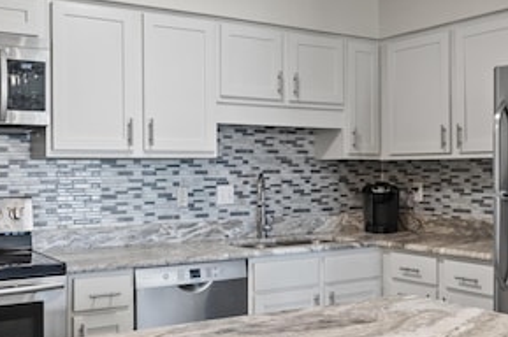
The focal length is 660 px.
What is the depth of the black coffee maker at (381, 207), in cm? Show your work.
Opposite edges: (381, 180), (381, 233)
Real size: about 32.7 cm
Size in pixels = 233 - 180 = 53 px
Depth = focal length * real size / size in pixels = 660 * 32.7 / 53 = 407.2 cm
